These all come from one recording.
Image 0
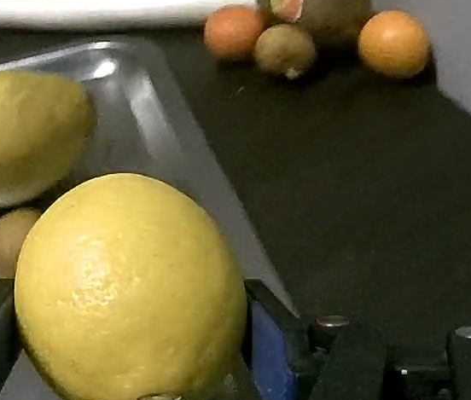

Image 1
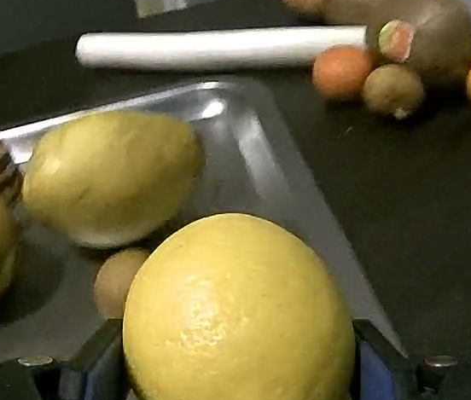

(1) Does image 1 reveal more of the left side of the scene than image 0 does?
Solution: yes
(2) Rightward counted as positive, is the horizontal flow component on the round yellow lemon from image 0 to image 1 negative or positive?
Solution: positive
